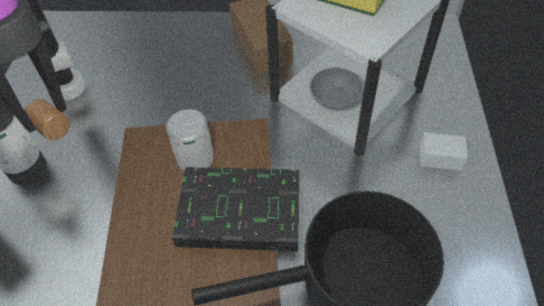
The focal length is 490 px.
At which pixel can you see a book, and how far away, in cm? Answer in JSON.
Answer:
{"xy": [238, 209], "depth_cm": 86.4}

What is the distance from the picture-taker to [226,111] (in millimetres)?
1047

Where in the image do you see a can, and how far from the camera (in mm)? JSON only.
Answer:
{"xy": [190, 139], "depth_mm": 866}

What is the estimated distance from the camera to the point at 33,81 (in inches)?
44.17

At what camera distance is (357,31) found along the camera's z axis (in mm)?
827

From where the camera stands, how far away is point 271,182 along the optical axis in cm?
89.5

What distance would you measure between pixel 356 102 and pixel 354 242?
1.030 feet

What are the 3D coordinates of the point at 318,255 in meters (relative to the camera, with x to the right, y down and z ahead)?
(0.079, 0.172, 0.843)

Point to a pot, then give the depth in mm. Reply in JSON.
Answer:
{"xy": [358, 267], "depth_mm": 828}

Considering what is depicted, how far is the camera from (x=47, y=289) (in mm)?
825

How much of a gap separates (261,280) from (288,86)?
0.49 metres

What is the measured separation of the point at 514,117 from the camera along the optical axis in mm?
1978

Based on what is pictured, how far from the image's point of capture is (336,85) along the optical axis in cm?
105.2

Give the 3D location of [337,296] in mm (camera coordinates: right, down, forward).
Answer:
(105, 229, 800)

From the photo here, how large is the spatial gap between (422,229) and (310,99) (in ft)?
1.26

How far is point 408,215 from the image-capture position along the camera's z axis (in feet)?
2.58
